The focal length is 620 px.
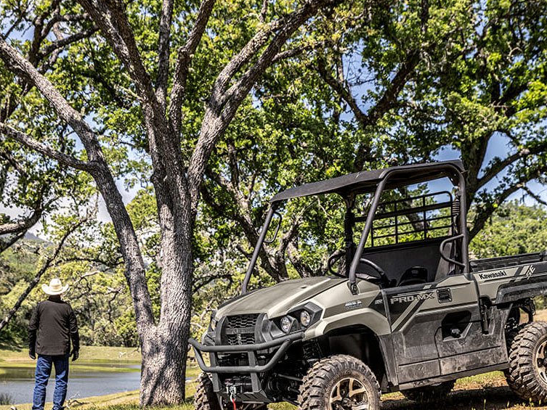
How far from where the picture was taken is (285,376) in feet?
21.3

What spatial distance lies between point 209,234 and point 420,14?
1033 centimetres

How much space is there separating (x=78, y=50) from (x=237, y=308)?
51.0 ft

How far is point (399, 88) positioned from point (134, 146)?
885cm

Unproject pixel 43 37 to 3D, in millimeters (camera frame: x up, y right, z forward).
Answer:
(4977, -6817, 18734)

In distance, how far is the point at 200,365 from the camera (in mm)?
7024

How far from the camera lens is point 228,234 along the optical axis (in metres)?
22.1

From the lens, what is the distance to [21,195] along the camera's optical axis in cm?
2175

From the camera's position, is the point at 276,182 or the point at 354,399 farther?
the point at 276,182

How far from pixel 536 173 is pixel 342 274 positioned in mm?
14819

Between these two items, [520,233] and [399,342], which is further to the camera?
[520,233]

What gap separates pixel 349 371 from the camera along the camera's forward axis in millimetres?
6272

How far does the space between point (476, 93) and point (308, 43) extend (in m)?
9.07

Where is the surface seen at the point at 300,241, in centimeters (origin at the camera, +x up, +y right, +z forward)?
(-130, 96, 2222)

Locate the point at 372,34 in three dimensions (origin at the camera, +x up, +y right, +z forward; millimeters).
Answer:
(5349, 3099, 19758)

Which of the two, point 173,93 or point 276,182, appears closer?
point 173,93

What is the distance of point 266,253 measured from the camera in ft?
60.8

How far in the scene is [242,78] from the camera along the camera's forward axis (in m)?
13.1

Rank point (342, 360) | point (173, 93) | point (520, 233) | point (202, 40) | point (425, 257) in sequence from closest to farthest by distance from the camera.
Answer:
point (342, 360) < point (425, 257) < point (173, 93) < point (202, 40) < point (520, 233)

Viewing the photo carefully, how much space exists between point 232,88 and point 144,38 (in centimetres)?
788

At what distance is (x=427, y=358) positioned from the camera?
6.90 metres

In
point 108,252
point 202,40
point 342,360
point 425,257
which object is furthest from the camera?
point 108,252

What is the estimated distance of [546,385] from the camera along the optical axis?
747 centimetres
